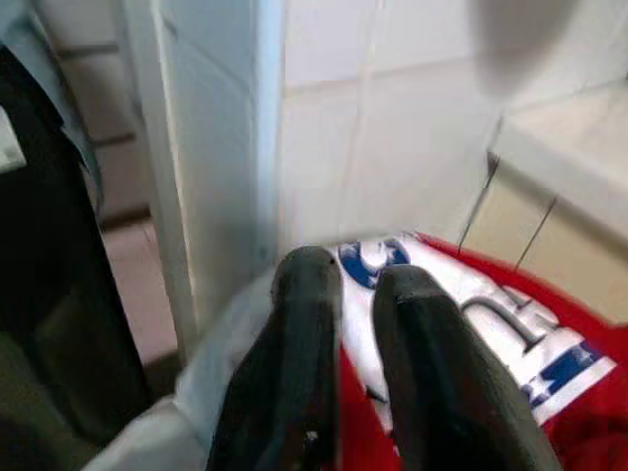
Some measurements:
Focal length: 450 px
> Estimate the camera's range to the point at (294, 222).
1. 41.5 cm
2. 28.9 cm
2
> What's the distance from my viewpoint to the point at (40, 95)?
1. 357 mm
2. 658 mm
1
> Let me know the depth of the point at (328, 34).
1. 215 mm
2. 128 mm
1
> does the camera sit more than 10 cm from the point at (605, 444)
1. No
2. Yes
2
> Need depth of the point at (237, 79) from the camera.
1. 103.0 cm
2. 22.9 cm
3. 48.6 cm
2
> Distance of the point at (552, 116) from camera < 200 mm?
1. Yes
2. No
2
